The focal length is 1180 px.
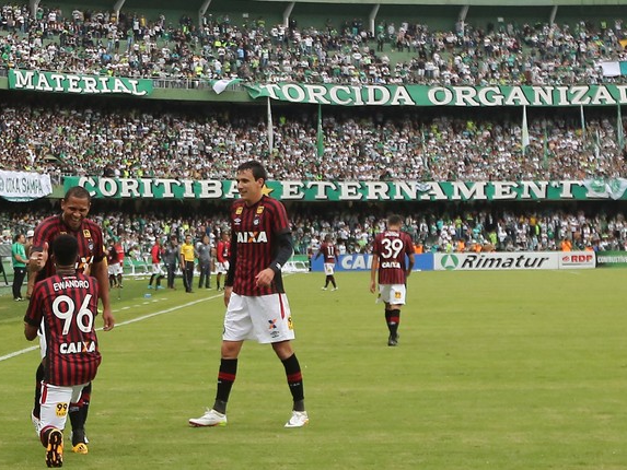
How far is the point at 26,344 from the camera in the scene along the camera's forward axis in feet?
63.4

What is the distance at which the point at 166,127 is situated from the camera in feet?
223

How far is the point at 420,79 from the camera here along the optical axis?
73.5 metres

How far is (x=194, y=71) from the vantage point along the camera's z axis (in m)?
69.1

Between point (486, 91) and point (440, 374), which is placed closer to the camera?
point (440, 374)

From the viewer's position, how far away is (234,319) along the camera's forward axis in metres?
10.7

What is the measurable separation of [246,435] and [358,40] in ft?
223

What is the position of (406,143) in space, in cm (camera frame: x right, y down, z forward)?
(566, -556, 7198)

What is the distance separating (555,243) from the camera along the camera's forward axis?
6772cm

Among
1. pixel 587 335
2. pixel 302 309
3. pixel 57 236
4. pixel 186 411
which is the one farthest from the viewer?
pixel 302 309

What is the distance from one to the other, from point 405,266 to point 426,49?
196 ft

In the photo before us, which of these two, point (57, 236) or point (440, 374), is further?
point (440, 374)

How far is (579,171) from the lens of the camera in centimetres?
7019

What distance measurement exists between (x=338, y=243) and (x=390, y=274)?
1770 inches

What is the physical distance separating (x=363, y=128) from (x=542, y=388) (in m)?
60.3

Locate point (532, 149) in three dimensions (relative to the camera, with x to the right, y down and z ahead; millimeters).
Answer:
(13469, -5287, 72667)

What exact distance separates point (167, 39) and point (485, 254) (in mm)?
23609

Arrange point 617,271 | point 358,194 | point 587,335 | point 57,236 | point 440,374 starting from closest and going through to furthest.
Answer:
point 57,236 → point 440,374 → point 587,335 → point 617,271 → point 358,194

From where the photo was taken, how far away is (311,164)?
68.7 m

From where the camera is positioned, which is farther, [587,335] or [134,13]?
[134,13]

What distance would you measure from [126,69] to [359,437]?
192 feet

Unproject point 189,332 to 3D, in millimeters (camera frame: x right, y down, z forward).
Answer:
(-2235, 1771, 21445)

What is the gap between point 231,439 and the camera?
978 centimetres
